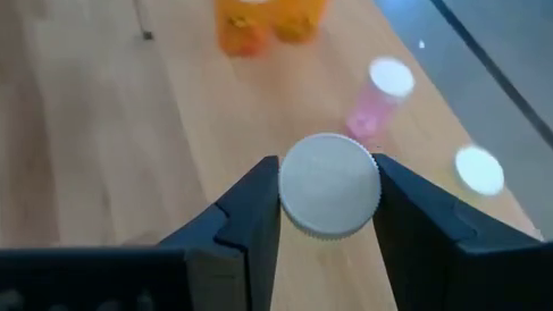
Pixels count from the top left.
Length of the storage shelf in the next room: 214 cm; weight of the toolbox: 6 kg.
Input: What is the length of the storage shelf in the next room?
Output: 214 cm
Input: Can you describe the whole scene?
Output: Two black gripper fingers hold a round, ridged white object over a light wooden surface. Behind it are a pink container with a white top, another round white object near the edge, and blurry orange containers at the top. A grey area with a dark line is visible beyond the edge of the wood.
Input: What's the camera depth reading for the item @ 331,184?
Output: approximately 9.0 cm
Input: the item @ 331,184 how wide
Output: approximately 2.5 cm
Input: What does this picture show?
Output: A black gripper holds a round white cap-like object above a wooden surface, with a few blurry containers further back.
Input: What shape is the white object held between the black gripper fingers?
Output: Round, like a disc
